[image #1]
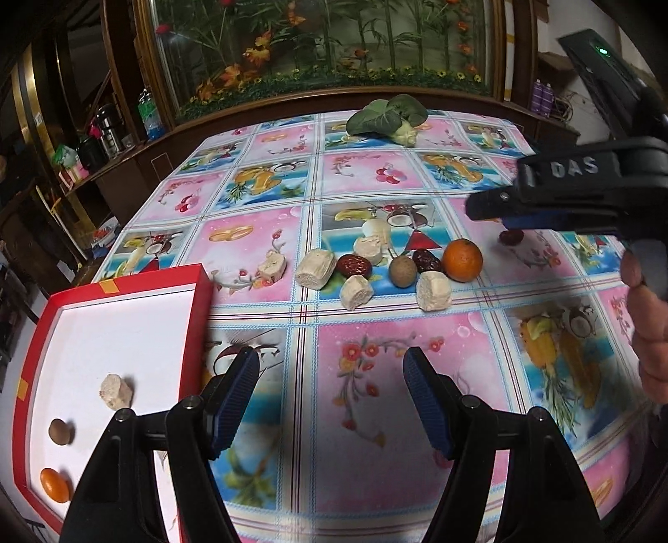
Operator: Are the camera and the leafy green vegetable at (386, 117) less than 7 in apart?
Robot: no
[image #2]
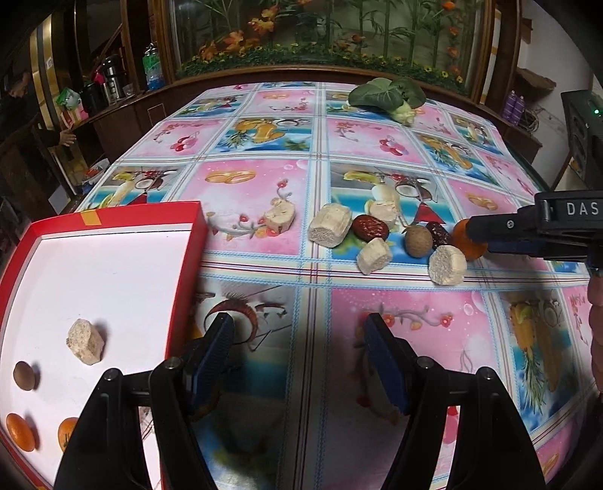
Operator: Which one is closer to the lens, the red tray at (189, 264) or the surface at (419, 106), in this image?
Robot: the red tray at (189, 264)
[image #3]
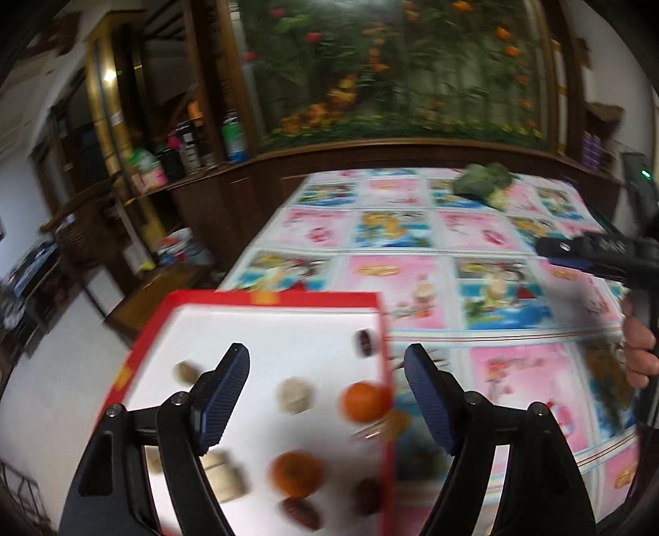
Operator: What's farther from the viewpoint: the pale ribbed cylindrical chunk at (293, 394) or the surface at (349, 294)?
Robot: The farther one is the surface at (349, 294).
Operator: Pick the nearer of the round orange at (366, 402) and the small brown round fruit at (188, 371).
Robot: I'd say the round orange.
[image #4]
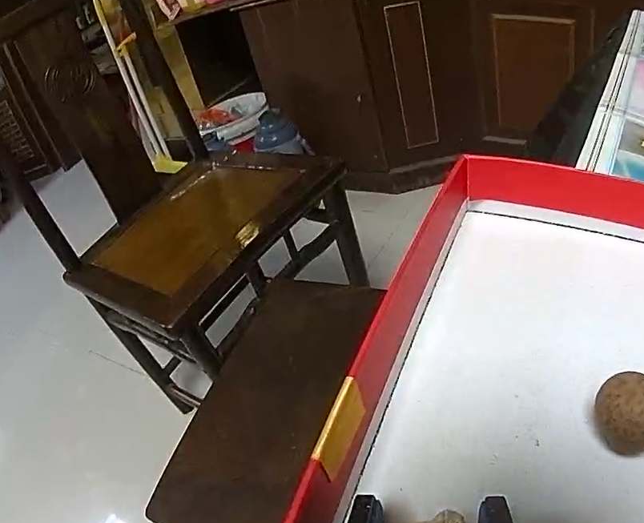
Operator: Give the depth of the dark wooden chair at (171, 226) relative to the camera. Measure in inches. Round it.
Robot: It's roughly 34 in from the lens.
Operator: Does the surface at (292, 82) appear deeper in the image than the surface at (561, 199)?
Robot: yes
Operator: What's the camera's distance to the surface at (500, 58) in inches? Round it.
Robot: 49 in, roughly.
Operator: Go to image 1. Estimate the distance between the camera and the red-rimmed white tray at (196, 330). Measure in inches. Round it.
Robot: Roughly 6 in.
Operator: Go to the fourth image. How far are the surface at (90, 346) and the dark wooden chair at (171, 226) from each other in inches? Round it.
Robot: Best guess: 33 in.
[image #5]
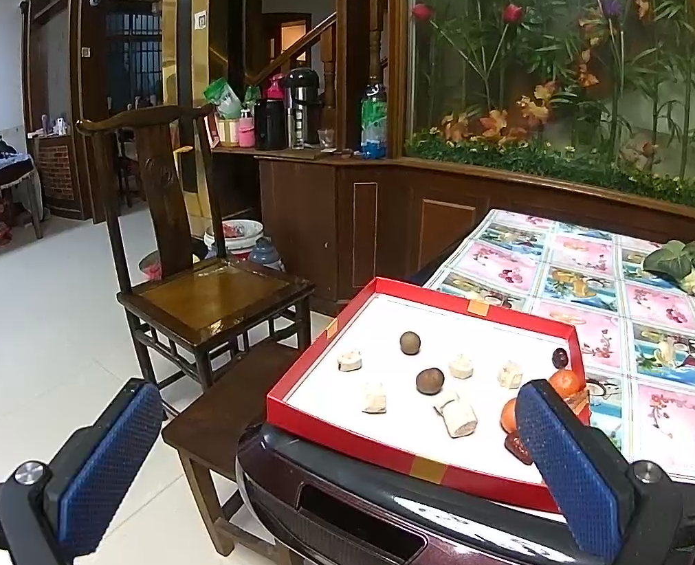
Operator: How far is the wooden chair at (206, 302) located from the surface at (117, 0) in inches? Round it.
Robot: Roughly 169 in in a straight line.
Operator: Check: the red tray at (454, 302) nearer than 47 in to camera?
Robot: yes
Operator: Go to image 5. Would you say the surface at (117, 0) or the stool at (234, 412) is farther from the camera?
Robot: Farther: the surface at (117, 0)
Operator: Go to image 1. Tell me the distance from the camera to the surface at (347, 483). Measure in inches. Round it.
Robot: It's roughly 4 in from the lens.
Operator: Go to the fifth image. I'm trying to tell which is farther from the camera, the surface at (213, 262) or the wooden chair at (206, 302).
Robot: The surface at (213, 262) is further away.
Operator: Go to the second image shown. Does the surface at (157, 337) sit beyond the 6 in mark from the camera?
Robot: no
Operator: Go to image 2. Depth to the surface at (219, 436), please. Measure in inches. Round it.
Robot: Approximately 3 in.
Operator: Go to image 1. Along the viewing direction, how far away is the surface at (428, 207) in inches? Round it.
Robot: Depth: 10 in.
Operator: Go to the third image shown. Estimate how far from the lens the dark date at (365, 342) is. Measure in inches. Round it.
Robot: Depth: 9 in.
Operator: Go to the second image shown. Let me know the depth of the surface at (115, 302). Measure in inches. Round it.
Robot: The depth is 5 in.
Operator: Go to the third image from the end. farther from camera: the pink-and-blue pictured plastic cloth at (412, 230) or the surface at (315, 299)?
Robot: The pink-and-blue pictured plastic cloth at (412, 230), I'd say.
